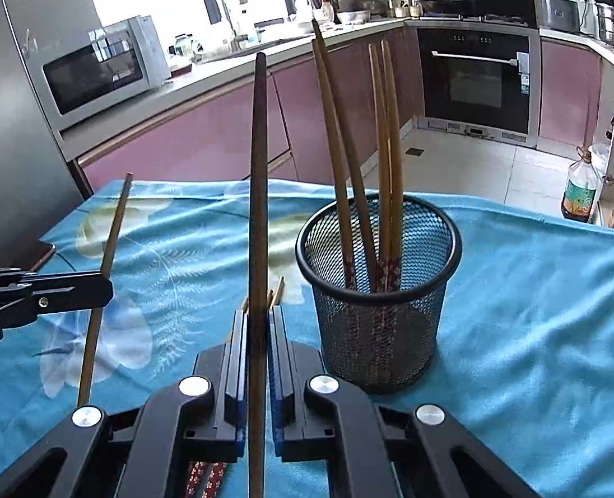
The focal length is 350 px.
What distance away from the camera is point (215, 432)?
68 millimetres

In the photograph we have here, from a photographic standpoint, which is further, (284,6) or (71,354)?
(284,6)

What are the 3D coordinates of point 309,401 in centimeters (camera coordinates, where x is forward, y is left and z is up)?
(7.9, -0.2, -3.8)

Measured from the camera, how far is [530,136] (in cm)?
181.9

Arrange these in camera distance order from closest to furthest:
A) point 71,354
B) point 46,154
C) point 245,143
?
point 71,354 < point 46,154 < point 245,143

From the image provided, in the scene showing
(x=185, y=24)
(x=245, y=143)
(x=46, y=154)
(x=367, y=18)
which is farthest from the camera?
(x=367, y=18)

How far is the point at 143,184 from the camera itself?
529 mm

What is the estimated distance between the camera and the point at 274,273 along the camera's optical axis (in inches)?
12.35

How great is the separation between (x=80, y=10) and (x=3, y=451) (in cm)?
146.4

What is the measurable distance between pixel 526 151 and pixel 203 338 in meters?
2.308

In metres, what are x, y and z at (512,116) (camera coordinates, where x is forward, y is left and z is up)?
(1.829, -1.374, 0.822)

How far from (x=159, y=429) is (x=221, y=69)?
1101mm

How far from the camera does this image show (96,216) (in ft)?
1.545

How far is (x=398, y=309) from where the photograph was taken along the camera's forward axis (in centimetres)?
15.7

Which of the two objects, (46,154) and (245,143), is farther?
(245,143)

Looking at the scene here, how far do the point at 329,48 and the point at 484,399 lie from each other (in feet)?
4.827

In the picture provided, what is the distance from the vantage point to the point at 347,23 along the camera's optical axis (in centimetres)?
184.9

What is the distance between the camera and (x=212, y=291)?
30.9cm

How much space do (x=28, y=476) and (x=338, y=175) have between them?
202mm

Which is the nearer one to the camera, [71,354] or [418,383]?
[418,383]

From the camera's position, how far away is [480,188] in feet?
5.371

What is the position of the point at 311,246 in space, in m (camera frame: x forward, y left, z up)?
(0.199, -0.002, 0.001)

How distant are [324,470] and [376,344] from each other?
0.083m
